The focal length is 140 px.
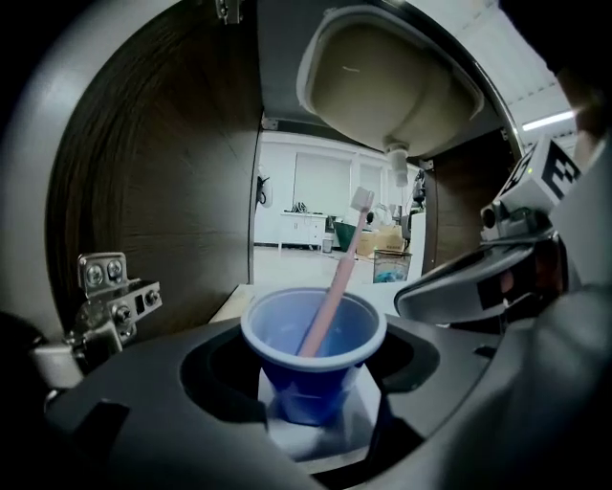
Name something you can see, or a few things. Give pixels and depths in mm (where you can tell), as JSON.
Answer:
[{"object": "sink basin", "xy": [392, 87]}, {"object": "pink toothbrush", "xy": [334, 288], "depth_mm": 106}, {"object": "dark wood door", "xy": [163, 183]}]

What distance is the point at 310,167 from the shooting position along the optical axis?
3679 mm

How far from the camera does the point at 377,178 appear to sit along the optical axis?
158.29 inches

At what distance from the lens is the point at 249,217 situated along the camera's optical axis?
0.368m

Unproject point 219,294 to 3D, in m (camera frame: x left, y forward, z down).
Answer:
(0.129, 0.183, 0.073)

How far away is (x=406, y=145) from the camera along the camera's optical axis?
27.7 centimetres

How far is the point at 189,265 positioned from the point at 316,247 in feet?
10.405

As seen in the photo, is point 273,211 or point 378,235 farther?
point 273,211

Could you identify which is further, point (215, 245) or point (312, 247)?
point (312, 247)

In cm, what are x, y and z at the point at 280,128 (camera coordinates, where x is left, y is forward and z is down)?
(9.5, 40.9, -39.0)

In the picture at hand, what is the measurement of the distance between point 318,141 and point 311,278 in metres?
3.698

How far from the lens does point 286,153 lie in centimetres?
347.9

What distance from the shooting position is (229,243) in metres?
0.234

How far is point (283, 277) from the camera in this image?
3.692 feet

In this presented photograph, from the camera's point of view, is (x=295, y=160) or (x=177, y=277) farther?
(x=295, y=160)

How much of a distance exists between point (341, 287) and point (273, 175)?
3.909m

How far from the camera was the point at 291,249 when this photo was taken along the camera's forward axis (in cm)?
332.2

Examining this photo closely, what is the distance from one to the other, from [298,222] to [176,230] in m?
2.995
